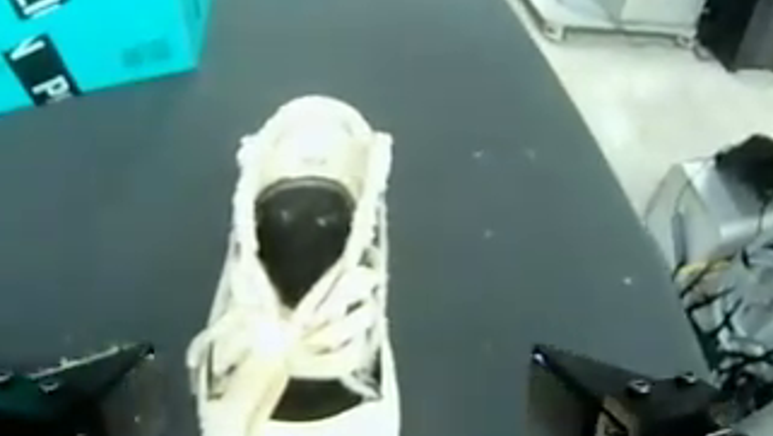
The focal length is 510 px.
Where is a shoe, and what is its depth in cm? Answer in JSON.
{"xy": [292, 374], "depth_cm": 17.8}
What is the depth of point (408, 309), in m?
0.29
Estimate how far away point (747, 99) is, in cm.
154.3
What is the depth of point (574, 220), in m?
0.33
